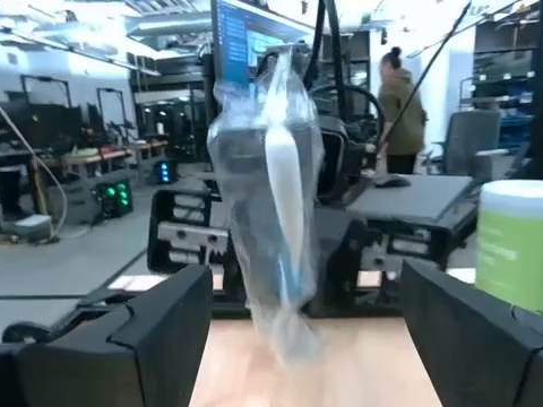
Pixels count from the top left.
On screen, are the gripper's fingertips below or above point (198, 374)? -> above
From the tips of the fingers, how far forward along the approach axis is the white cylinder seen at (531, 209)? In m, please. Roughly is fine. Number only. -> 0.30
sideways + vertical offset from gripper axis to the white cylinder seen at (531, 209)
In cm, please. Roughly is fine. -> right 29, down 9
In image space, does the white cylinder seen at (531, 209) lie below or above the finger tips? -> above
